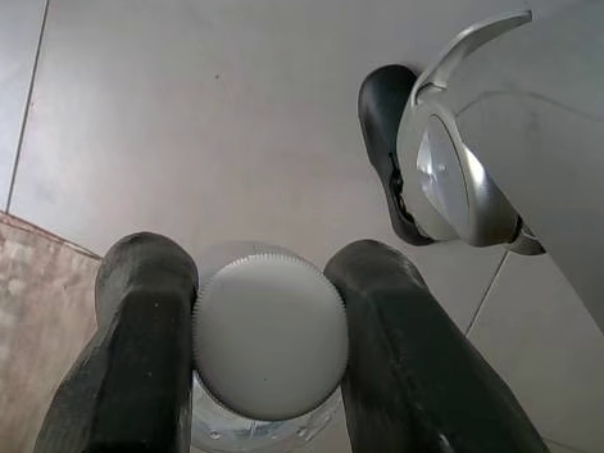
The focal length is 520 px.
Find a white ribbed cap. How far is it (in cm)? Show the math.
Position in the image: (269, 315)
Edge pixels: (270, 253), (270, 420)
Apparent span = 420 - 253 = 167 px
True span ≈ 2.6 cm
Distance from the camera = focal length × true span / apparent span = 520 × 2.6 / 167 = 8.1 cm
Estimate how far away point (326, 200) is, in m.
0.591
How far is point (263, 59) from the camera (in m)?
0.560
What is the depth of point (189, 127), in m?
0.591
